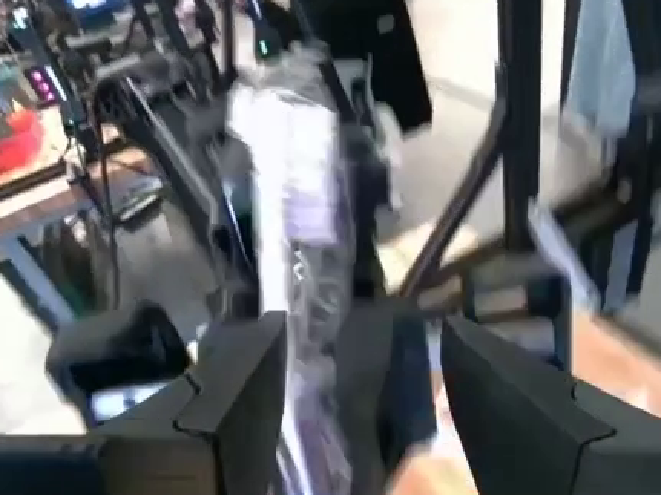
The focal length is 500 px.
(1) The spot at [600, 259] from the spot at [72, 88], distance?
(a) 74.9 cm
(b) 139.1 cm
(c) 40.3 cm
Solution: b
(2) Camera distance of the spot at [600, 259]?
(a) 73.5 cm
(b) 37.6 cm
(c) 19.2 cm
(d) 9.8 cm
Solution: a
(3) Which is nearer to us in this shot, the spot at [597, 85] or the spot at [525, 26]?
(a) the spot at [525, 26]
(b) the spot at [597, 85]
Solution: a
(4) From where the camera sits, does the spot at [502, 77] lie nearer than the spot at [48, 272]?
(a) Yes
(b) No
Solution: a
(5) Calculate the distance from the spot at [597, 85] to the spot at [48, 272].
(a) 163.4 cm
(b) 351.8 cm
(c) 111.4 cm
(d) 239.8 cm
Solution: d
